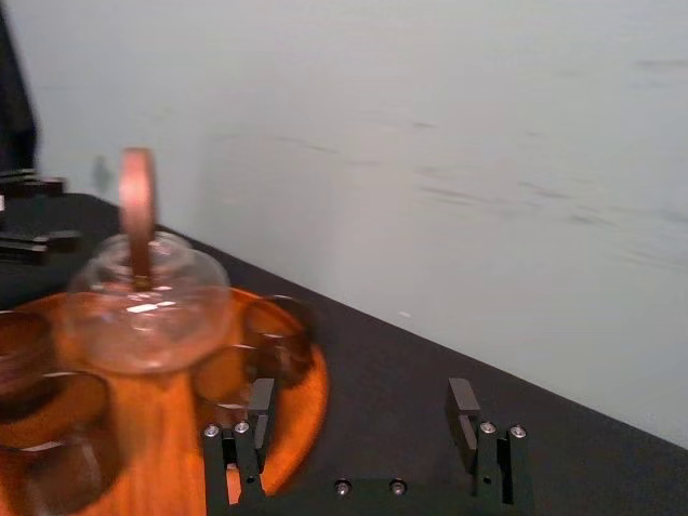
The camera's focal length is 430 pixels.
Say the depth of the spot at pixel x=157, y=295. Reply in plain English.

Approximately 0.350 meters.

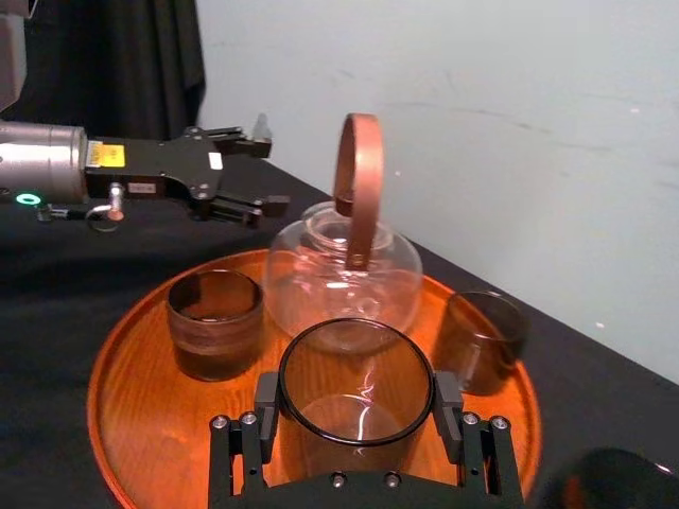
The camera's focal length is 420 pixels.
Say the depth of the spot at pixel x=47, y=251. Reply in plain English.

Approximately 0.453 meters.

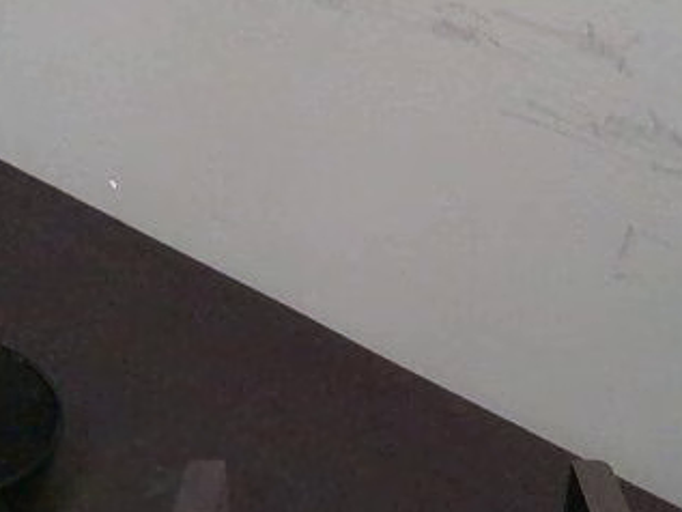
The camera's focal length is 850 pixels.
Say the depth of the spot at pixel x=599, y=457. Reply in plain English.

Approximately 0.441 meters.

